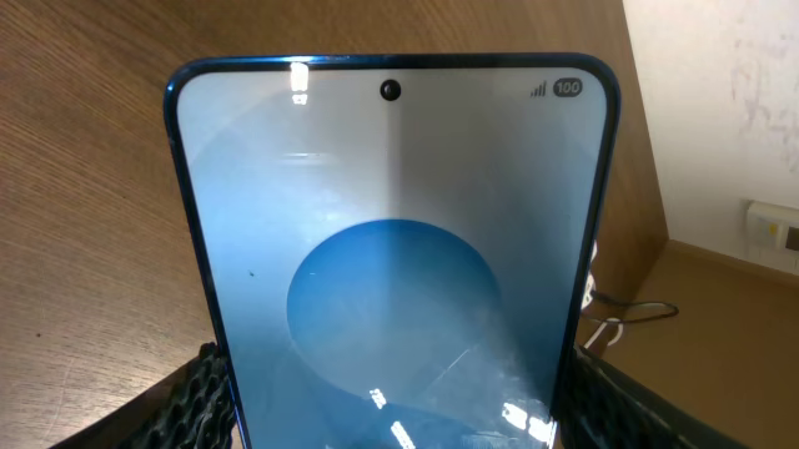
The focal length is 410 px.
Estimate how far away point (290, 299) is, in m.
0.083
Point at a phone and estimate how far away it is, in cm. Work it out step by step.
Location: (392, 176)
Opposite edges: (196, 253), (591, 250)
Apparent size = sqrt((591 - 196)^2 + (253 - 250)^2) = 395 px
Real size: about 7.7 cm
Depth = focal length * real size / apparent size = 410 * 7.7 / 395 = 8.0 cm
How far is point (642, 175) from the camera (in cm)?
69.4
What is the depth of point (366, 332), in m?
0.087
